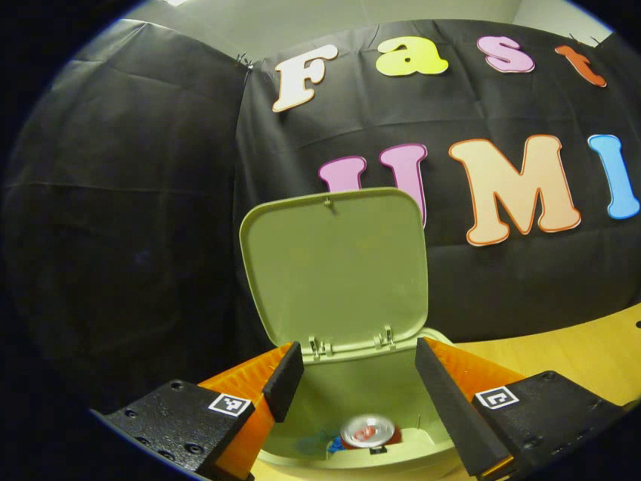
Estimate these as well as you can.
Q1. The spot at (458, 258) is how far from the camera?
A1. Approximately 52 cm.

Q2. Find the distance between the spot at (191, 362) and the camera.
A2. Somewhere near 55 cm.

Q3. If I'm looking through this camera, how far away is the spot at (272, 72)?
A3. Somewhere near 72 cm.

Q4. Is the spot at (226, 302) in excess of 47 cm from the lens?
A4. yes

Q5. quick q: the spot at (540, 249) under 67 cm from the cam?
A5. yes

